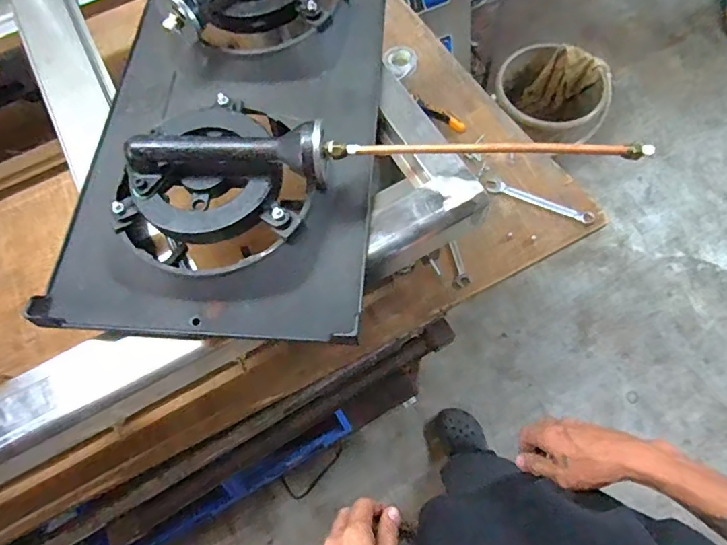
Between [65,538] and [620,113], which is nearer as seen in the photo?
[65,538]

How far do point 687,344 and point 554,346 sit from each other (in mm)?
363

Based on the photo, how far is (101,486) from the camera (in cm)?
67.1

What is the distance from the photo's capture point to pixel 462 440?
1.305 m

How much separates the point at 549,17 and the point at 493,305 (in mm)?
1095

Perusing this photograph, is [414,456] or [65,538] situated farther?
[414,456]

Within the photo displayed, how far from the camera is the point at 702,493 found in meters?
0.424

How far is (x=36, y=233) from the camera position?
844 millimetres

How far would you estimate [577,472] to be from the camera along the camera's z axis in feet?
1.671

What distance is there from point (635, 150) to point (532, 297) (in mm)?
1150

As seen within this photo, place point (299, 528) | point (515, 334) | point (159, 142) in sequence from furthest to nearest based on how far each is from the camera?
point (515, 334)
point (299, 528)
point (159, 142)

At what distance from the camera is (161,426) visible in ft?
2.279

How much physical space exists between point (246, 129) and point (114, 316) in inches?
8.16

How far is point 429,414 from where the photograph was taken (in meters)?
1.387

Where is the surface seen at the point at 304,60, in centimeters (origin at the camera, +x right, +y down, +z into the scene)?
(-6.5, -23.4, 55.3)

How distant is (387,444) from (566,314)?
0.638 meters

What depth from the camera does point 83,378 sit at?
0.474 meters

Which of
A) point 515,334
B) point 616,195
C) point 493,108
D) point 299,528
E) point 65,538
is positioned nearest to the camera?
point 65,538

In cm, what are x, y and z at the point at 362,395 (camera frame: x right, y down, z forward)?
(-0.2, 29.6, 120.6)

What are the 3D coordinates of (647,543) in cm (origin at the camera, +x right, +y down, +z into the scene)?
(20.1, 19.3, 35.5)

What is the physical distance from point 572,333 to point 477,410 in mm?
364

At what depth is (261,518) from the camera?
1294 mm

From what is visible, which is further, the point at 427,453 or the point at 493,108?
the point at 427,453
